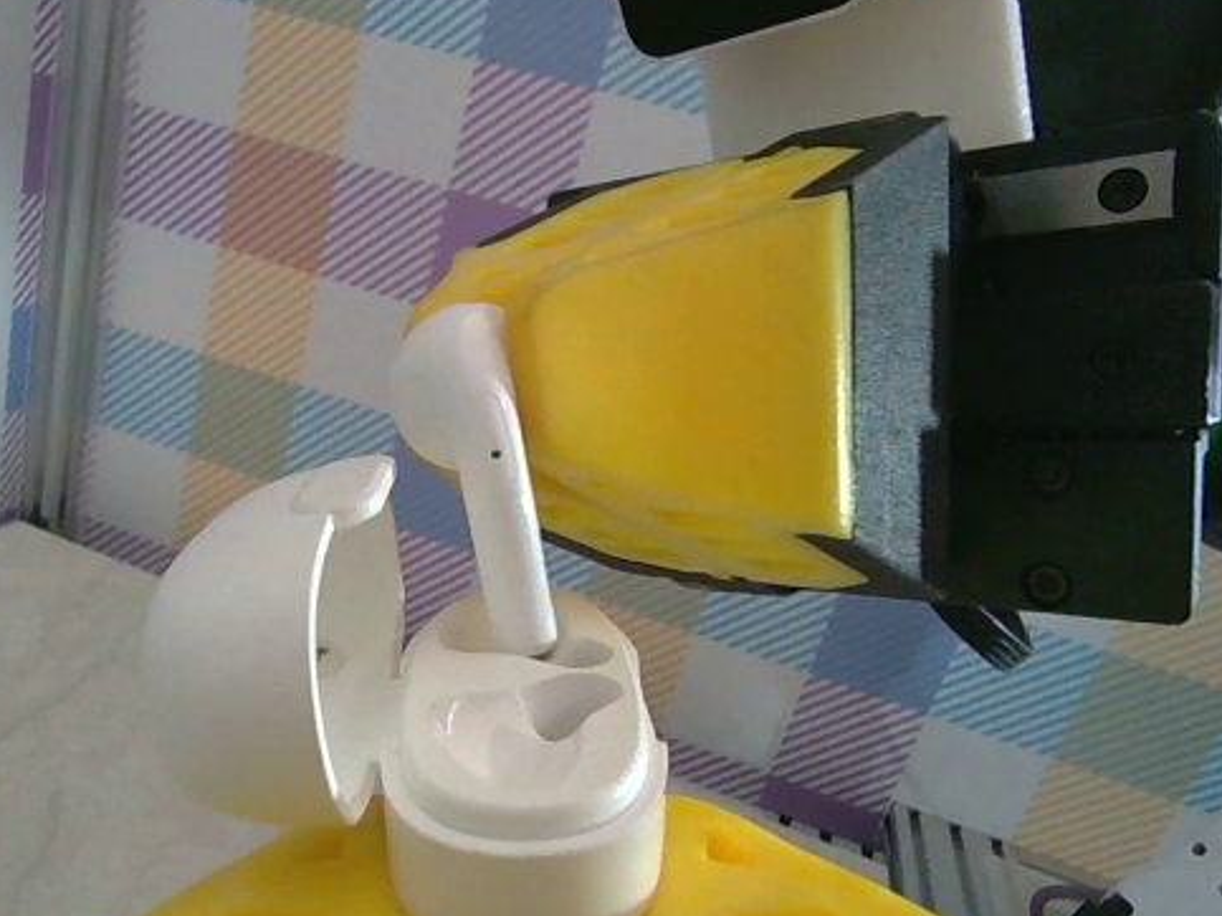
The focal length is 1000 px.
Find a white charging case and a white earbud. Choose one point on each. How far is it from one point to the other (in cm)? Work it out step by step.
White charging case: pixel (512, 856), depth: about 6.1 cm
White earbud: pixel (479, 451), depth: about 8.4 cm
Difference in the image plane: about 2.6 cm
Depth difference = 8.4 - 6.1 = 2.3 cm
Total distance = sqrt(difference in the image plane^2 + depth difference^2) = sqrt(2.6^2 + 2.3^2) = 3.5 cm
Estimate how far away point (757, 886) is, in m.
0.070
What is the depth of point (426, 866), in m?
0.064
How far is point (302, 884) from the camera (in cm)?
7.0
